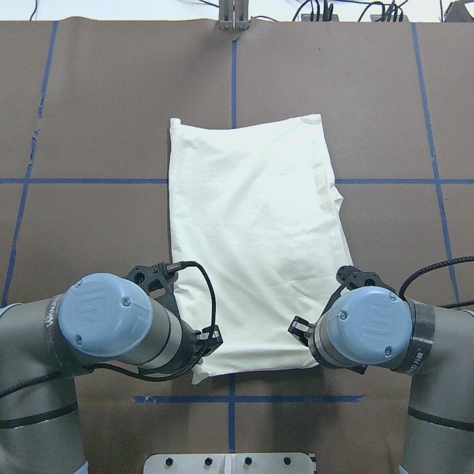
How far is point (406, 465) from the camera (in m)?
0.477
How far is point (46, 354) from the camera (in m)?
0.448
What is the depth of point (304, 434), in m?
0.739
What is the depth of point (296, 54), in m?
1.014
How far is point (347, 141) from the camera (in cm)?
93.4
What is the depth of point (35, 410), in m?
0.442
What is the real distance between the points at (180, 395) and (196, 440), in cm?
7.2
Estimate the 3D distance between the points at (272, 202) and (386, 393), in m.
0.389
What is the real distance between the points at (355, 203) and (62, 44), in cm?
72.3
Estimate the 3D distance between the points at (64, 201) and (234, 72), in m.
0.445
